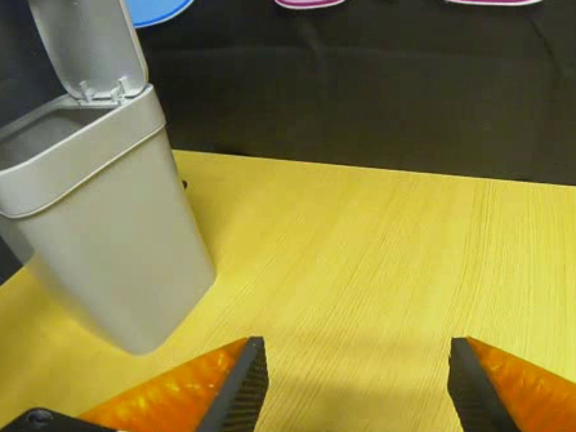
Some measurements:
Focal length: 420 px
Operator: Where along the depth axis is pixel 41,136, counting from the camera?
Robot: 45.9cm
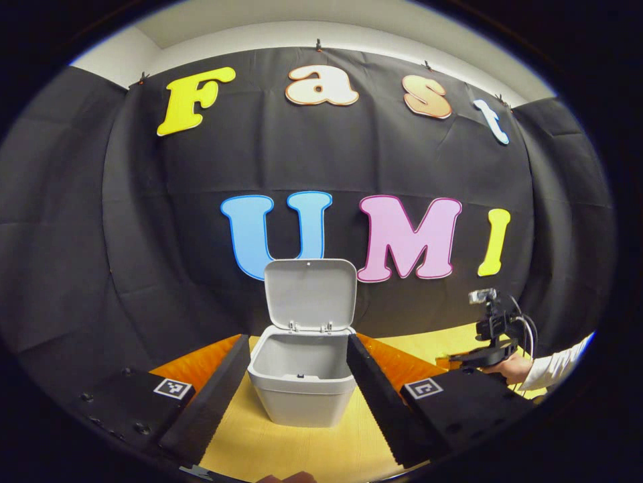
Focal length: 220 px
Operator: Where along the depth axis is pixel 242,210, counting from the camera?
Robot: 61.8cm
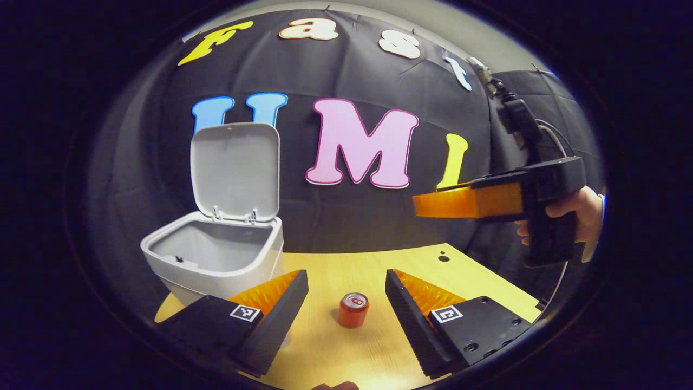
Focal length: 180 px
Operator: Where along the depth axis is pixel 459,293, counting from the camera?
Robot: 39.1cm
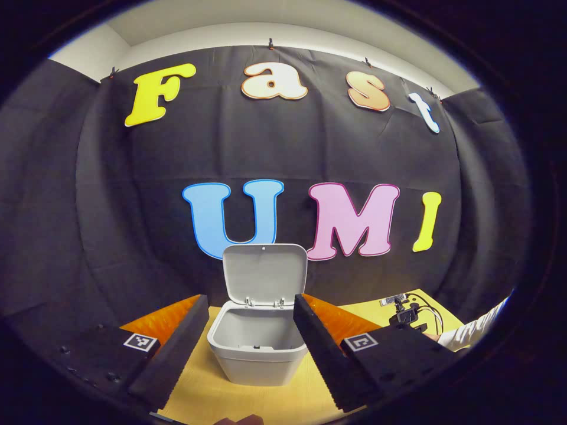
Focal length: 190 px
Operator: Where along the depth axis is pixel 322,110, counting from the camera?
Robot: 58.0cm
